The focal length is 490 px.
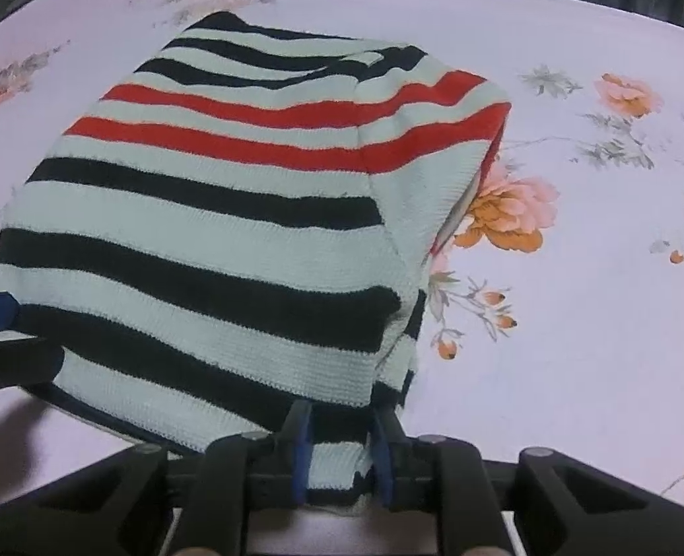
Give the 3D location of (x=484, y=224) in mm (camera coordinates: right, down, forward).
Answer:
(66, -25, 220)

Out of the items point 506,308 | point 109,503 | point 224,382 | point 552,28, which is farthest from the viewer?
point 552,28

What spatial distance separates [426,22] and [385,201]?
247mm

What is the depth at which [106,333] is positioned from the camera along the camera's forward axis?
0.16m

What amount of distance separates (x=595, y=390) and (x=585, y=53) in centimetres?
28.6

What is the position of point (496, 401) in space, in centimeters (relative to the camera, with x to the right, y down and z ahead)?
(5.5, 4.4, 16.5)

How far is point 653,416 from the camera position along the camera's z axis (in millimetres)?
150

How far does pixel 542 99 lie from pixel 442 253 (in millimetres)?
150

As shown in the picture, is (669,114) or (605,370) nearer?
(605,370)

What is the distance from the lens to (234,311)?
16.4 centimetres

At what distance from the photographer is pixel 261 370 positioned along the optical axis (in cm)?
15.4

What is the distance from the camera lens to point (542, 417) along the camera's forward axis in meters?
0.16

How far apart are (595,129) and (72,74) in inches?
16.40

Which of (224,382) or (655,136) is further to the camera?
(655,136)

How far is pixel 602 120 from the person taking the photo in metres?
0.26

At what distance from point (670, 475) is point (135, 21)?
1.843ft

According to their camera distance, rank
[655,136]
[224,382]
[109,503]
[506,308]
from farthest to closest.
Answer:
[655,136]
[506,308]
[224,382]
[109,503]

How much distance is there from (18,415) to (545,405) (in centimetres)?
21.7

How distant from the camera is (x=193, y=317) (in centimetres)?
16.4

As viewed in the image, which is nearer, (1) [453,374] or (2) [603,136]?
(1) [453,374]

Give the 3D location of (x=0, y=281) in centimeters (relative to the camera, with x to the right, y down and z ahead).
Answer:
(-15.0, -0.1, 17.8)

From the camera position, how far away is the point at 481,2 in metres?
0.39

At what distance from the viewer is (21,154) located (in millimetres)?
284
